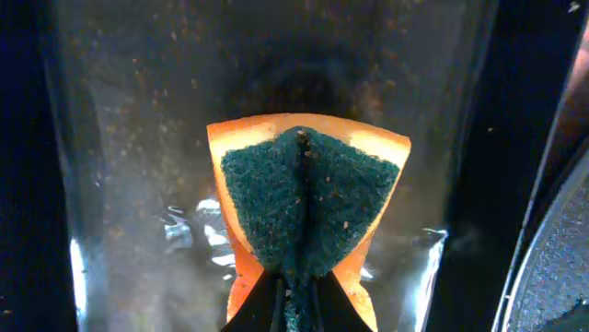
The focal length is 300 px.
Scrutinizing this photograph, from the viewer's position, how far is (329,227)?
3.02 inches

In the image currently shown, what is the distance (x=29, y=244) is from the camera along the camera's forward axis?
4.69 inches

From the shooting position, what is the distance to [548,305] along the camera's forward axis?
15.2 cm

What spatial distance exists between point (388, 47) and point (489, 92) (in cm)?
4.4

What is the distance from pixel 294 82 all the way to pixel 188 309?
0.123 m

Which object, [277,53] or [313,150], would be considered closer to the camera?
[313,150]

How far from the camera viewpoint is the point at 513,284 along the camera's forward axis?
0.454 ft

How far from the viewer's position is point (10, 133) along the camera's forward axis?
0.108 meters

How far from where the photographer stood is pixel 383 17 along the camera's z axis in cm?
11.6

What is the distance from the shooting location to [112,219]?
0.450 ft

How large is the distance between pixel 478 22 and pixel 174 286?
0.584 ft

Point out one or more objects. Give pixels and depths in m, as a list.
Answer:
- orange sponge [308,199]: 0.077 m

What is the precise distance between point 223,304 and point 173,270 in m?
0.030

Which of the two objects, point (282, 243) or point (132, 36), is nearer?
point (282, 243)

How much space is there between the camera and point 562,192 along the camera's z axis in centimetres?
12.5

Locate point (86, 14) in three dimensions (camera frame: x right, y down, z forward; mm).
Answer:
(-82, -59, 115)

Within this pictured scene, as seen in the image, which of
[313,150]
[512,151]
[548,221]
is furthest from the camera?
[548,221]

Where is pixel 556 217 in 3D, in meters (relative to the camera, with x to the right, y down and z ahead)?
(0.116, 0.023, 0.132)
